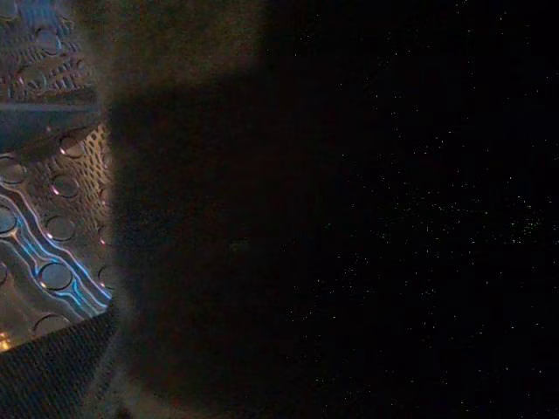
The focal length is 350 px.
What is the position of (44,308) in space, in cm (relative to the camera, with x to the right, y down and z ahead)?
(-19.9, 8.6, 29.9)

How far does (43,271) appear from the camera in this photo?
31.2 centimetres

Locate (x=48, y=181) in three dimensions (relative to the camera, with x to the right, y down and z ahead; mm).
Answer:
(-221, -24, 337)

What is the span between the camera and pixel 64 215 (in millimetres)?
341

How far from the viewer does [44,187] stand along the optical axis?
0.334 metres

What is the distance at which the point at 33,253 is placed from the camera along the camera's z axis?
0.311 meters

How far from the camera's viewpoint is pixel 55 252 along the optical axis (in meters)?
0.324

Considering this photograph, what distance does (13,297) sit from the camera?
0.284 m

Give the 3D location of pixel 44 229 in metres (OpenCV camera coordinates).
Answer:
(-0.217, 0.021, 0.324)

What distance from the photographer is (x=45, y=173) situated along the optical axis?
1.104ft

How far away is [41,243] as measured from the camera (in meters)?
0.319

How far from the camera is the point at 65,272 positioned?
0.323 m
